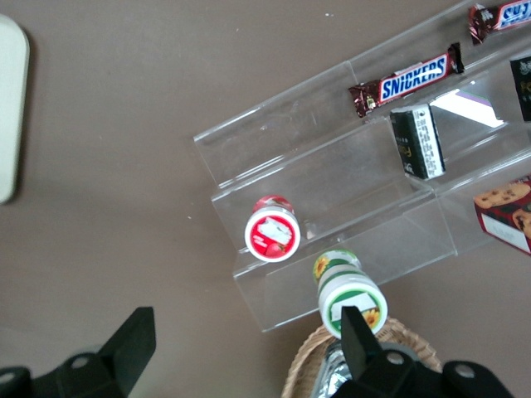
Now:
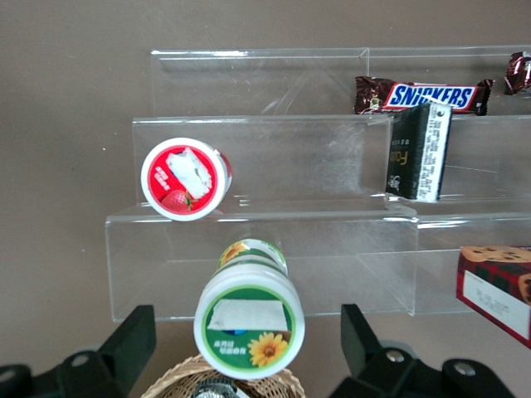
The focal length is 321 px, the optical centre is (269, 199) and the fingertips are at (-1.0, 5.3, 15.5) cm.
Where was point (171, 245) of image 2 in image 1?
[279, 273]
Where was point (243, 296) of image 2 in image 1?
[344, 298]
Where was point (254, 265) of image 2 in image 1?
[341, 276]
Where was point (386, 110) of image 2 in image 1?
[382, 104]
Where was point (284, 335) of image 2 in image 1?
[375, 309]
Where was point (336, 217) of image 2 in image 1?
[377, 214]
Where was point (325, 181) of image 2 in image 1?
[358, 182]
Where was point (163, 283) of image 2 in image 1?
[283, 298]
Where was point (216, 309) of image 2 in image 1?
[332, 310]
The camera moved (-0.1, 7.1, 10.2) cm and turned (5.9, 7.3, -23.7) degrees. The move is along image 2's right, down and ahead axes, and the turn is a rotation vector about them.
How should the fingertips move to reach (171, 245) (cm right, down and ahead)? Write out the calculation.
In image 1: (279, 273)
Lens distortion: small
With the camera's turn undone = (279, 273) rotated by (-5.9, -7.3, 23.7) degrees = (200, 298)
Shift in y = 298 - 245 = 53 px
Pixels from centre = 298 - 199 = 99 px
Depth = (focal length × move down - pixels from centre × move ahead) / shift = (321 × 7.1 - 99 × 10.2) / 53 = (2279.1 - 1009.8) / 53 = 1269.3 / 53 = 23.9 cm
Right of the camera = (x - centre x) × depth / focal length = (171 - 269) × 23.9 / 321 = -7.3 cm
Down from the camera = (y - centre y) × depth / focal length = (245 - 199) × 23.9 / 321 = 3.4 cm
Offset = (right, down, depth) - fingertips = (-7.3, 3.4, 23.9) - (-1.0, 5.3, 15.5) = (-6.3, -1.9, 8.4) cm
Would closing now pinch that exact spot? no
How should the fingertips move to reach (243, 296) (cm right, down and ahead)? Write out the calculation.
In image 1: (344, 298)
Lens distortion: small
With the camera's turn undone = (344, 298) rotated by (-5.9, -7.3, 23.7) degrees = (251, 347)
Shift in y = 347 - 296 = 51 px
Pixels from centre = 347 - 199 = 148 px
Depth = (focal length × move down - pixels from centre × move ahead) / shift = (321 × 7.1 - 148 × 10.2) / 51 = (2279.1 - 1509.6) / 51 = 769.5 / 51 = 15.1 cm
Right of the camera = (x - centre x) × depth / focal length = (243 - 269) × 15.1 / 321 = -1.2 cm
Down from the camera = (y - centre y) × depth / focal length = (296 - 199) × 15.1 / 321 = 4.6 cm
Offset = (right, down, depth) - fingertips = (-1.2, 4.6, 15.1) - (-1.0, 5.3, 15.5) = (-0.2, -0.7, -0.4) cm
Would closing now pinch that exact spot? yes
